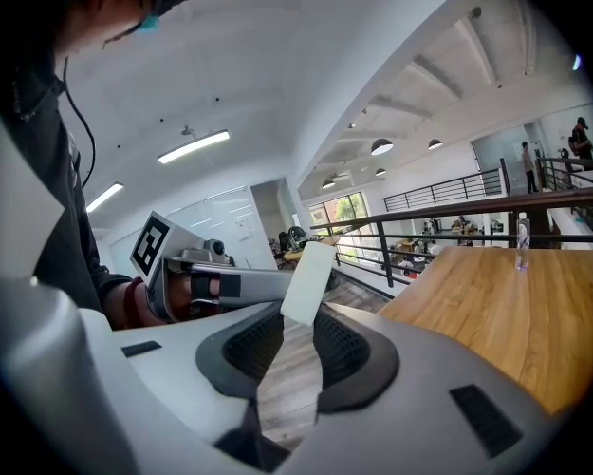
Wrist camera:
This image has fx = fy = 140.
Prompt: Could you work out the distance between the point at (x=297, y=244) and the point at (x=257, y=142) (metres)? No need to be exact. Reply in plain English.
Response: Between the point at (x=297, y=244) and the point at (x=257, y=142), the distance is 2.6 meters.

Prompt: hey which is further back, the point at (x=297, y=244) or the point at (x=257, y=142)
Reply in plain English.
Response: Depth comparison of the point at (x=297, y=244) and the point at (x=257, y=142): the farther is the point at (x=257, y=142).

Prompt: Guess how far the point at (x=261, y=128) is from the lens. Use metres. No need to be exact. Reply in plain English.
Response: The point at (x=261, y=128) appears at a camera distance of 2.7 meters.

